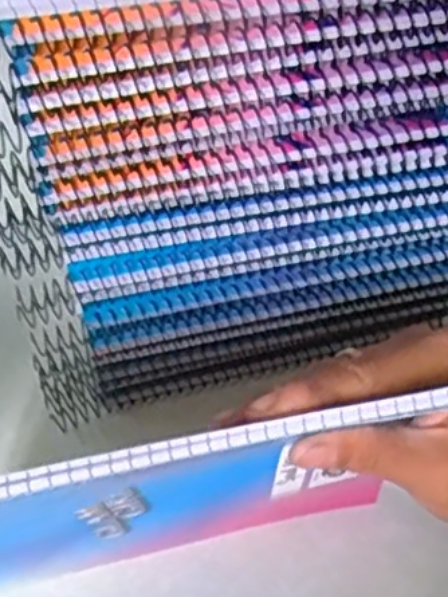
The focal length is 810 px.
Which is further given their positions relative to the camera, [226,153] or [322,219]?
[322,219]

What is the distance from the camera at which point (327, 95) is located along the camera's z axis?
0.295m

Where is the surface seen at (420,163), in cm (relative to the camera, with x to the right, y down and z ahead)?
(8.2, -5.7, 33.8)

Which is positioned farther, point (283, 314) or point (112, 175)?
point (283, 314)

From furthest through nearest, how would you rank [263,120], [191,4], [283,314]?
[283,314]
[263,120]
[191,4]

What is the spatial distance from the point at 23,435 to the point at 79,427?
2.9 cm

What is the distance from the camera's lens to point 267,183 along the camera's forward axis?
1.071 feet

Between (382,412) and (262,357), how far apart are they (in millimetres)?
152

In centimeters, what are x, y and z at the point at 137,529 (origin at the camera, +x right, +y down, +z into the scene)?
(-4.1, 10.8, 38.4)

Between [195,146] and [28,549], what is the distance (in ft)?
0.643

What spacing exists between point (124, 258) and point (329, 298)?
0.337 ft

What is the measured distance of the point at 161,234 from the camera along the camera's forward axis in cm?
34.3

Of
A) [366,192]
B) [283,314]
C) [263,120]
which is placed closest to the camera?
[263,120]

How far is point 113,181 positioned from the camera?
1.001 feet

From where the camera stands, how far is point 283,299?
0.381 metres

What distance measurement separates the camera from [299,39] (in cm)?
26.9

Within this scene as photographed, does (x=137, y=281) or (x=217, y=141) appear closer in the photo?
(x=217, y=141)

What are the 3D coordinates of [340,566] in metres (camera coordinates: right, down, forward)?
(0.053, 0.122, 0.375)

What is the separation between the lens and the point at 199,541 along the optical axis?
386 millimetres

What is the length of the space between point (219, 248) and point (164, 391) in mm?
93

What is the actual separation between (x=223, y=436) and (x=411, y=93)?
147 mm

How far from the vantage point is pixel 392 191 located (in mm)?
353

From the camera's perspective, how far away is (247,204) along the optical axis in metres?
0.341
